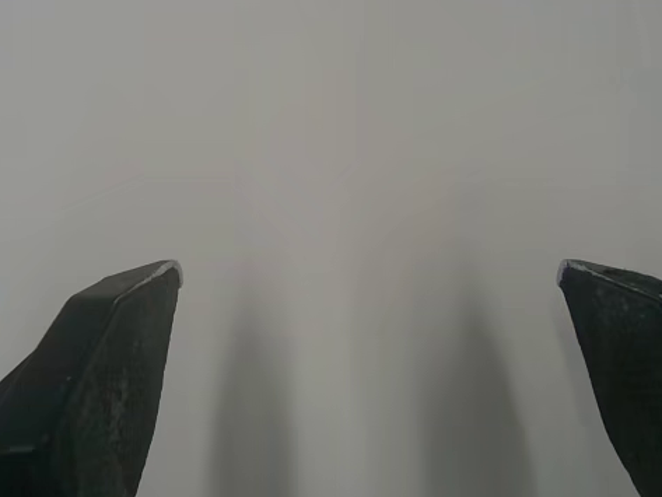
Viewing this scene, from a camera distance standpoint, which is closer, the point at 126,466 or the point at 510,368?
the point at 126,466

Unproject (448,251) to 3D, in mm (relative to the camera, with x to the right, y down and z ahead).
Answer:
(29, 1, 137)

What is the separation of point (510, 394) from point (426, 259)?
1.42 inches

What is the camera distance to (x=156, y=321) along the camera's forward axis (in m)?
0.088

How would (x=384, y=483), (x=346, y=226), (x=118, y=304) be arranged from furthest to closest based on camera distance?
(x=346, y=226), (x=384, y=483), (x=118, y=304)

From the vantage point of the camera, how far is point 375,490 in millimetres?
117

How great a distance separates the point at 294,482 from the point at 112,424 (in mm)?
61

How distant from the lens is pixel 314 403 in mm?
125

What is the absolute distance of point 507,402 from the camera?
12.1 cm

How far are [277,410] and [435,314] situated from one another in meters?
0.043

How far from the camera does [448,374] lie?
12.5 cm

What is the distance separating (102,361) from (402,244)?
8.6 cm

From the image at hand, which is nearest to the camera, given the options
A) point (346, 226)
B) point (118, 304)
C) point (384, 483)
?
point (118, 304)

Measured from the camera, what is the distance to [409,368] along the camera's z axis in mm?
127

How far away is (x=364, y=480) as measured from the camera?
118 millimetres

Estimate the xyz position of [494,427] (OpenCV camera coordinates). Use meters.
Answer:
(0.035, 0.038, 0.120)

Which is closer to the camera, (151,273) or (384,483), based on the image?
(151,273)

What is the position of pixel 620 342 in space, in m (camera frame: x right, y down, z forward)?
(0.043, 0.014, 0.082)

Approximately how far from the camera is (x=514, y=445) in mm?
118

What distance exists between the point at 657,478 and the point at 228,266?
9.9 cm

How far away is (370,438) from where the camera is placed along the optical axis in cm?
12.1
